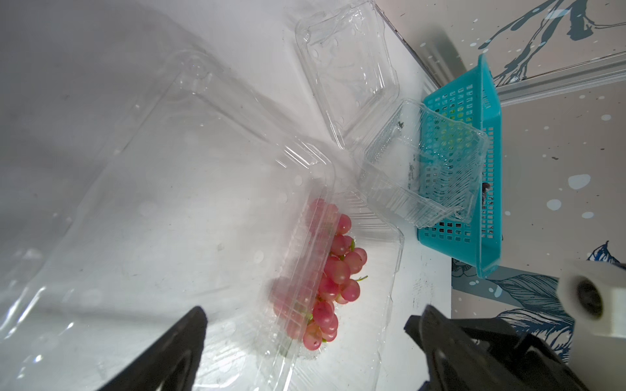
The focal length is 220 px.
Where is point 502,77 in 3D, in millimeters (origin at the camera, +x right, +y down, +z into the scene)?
(479, -268, 550)

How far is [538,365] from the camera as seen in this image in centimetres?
15.2

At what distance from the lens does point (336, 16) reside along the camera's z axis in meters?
0.27

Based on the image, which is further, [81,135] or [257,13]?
[257,13]

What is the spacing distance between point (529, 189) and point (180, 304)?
28.94 inches

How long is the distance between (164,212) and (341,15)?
28.6 cm

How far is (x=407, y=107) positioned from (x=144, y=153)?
1.350 ft

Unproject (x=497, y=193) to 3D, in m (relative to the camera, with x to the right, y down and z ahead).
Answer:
(0.435, 0.004, 0.515)

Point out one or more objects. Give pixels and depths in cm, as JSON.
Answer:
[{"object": "lid", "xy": [152, 203], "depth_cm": 13.9}]

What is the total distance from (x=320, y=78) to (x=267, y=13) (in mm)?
76

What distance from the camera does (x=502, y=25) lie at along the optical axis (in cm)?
41.0

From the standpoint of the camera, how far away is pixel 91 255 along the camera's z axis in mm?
120

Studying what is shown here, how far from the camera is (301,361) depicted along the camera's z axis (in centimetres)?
22.3

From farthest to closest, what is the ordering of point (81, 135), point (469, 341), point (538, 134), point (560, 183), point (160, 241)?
point (538, 134) → point (560, 183) → point (160, 241) → point (81, 135) → point (469, 341)

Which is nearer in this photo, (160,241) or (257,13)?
(160,241)

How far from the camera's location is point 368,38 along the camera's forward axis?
0.32 m

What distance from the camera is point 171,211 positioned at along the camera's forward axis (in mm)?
146

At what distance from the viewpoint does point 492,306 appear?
57.0 cm
